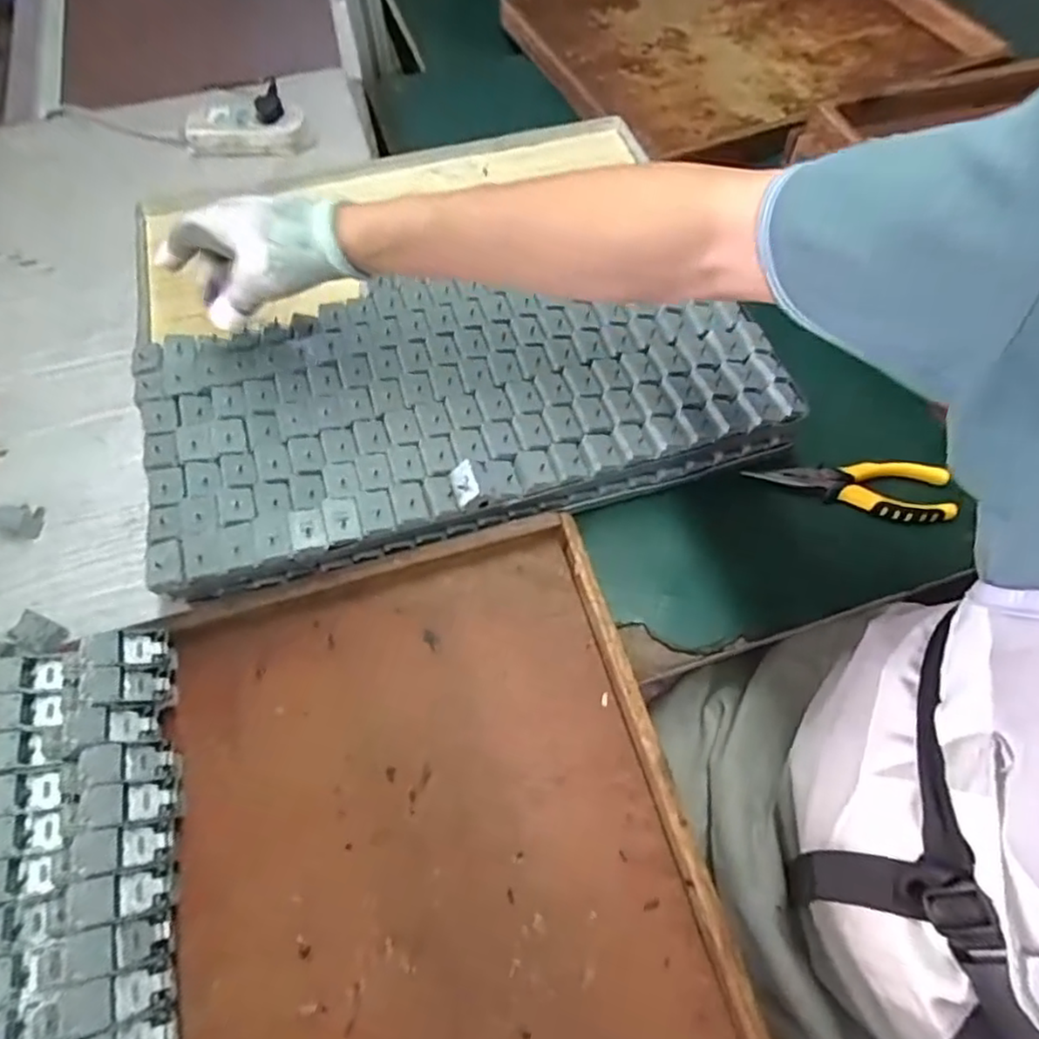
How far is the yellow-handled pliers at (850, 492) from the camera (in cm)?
51.2
